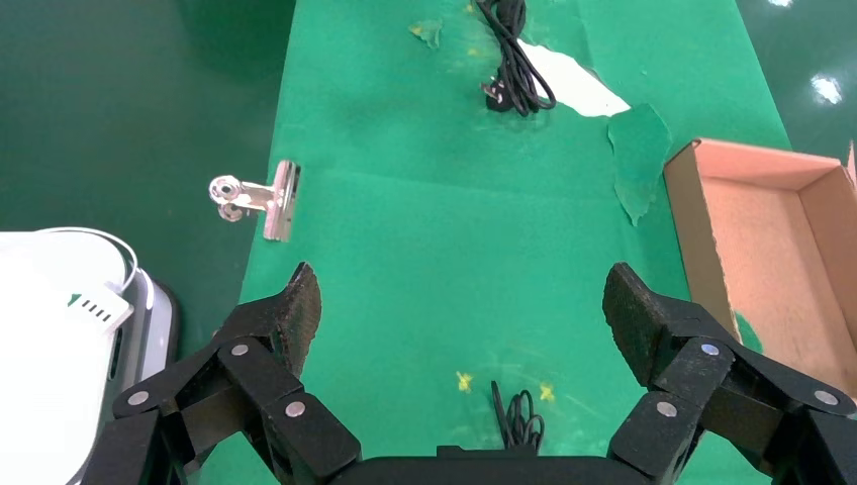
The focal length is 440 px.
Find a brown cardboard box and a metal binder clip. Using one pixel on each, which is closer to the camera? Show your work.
Brown cardboard box: pixel (763, 201), depth ≈ 48.0 cm
Metal binder clip: pixel (240, 196), depth ≈ 35.2 cm
Compare the depths: 35.2 < 48.0
Answer: metal binder clip
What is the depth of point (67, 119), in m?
0.381
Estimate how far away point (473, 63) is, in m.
0.485
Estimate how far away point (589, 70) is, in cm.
51.8
